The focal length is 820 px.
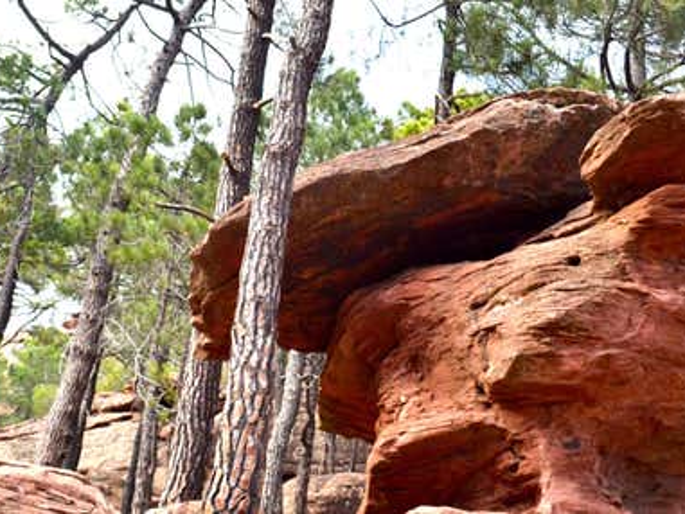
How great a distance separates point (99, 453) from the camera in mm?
19684

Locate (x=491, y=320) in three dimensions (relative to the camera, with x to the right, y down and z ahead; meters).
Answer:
(1.03, 0.44, 5.61)

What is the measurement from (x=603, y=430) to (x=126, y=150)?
7564 mm

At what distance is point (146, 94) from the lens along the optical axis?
11.8 meters

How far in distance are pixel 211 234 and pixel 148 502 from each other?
28.4ft

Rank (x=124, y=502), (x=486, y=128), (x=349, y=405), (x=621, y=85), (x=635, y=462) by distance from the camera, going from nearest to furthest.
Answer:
1. (x=635, y=462)
2. (x=486, y=128)
3. (x=349, y=405)
4. (x=621, y=85)
5. (x=124, y=502)

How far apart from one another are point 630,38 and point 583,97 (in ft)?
15.5

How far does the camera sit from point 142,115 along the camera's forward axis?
1108cm

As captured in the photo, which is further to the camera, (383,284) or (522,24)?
(522,24)

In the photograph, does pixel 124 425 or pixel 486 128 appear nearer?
pixel 486 128

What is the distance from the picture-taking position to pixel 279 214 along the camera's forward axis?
6591 millimetres

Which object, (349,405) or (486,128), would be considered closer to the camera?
(486,128)

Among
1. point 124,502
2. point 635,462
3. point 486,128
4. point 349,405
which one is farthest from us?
point 124,502

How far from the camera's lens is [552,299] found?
17.5 ft

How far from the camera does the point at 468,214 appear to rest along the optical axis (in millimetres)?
6822

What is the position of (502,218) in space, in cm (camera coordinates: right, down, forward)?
(135, -33, 690)

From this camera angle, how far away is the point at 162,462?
19.7 m

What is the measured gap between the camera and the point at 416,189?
21.7 feet

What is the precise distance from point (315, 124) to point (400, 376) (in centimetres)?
1020

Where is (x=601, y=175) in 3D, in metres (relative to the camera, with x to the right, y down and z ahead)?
(1.80, -0.57, 5.68)

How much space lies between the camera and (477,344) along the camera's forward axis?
5.73m

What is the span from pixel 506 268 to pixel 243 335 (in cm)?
206

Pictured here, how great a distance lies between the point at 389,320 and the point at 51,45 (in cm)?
784
